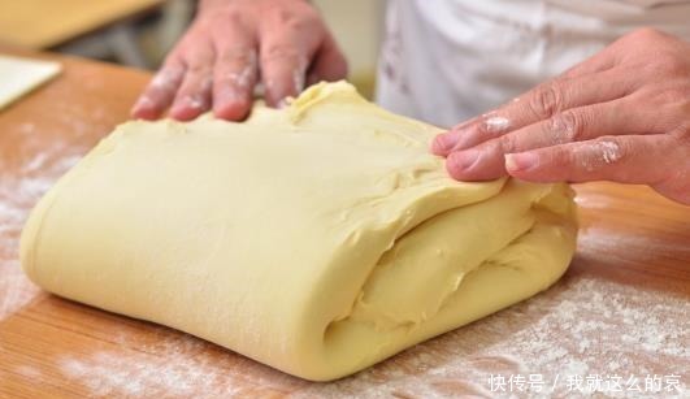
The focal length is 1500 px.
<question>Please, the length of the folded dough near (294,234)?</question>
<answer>Around 9.8 in.</answer>
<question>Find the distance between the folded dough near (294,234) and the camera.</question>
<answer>Around 26.0 in.</answer>
